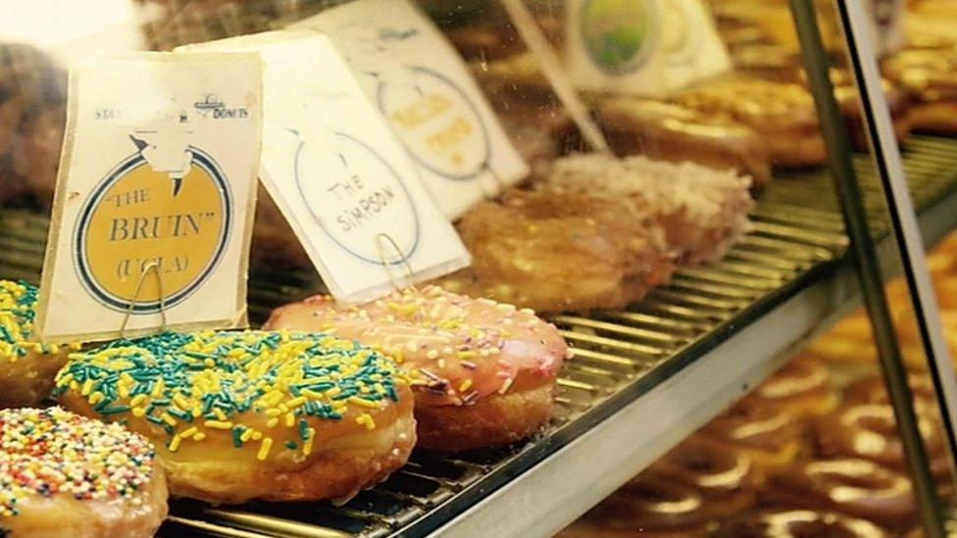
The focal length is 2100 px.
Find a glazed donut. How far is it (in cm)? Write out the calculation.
Pixel: (251, 411)
Endpoints: (57, 384), (413, 434)
Size in pixels = √((413 - 57)² + (434 - 384)²) = 359 px
Real size ≈ 9.7 cm
Depth = focal length · real size / size in pixels = 2100 · 9.7 / 359 = 56.7 cm
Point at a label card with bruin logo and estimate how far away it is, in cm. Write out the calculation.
Pixel: (154, 196)
Endpoints: (113, 337), (191, 55)
Size in pixels = √((191 - 113)² + (337 - 55)²) = 293 px
Real size ≈ 8.3 cm
Depth = focal length · real size / size in pixels = 2100 · 8.3 / 293 = 59.5 cm
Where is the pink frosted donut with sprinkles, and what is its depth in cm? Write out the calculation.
Pixel: (454, 360)
Endpoints: (283, 307), (551, 398)
Size in pixels = √((551 - 283)² + (398 - 307)²) = 283 px
Real size ≈ 8.3 cm
Depth = focal length · real size / size in pixels = 2100 · 8.3 / 283 = 61.6 cm
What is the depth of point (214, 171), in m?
0.60
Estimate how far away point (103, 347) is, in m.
0.60
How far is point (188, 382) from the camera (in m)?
0.57
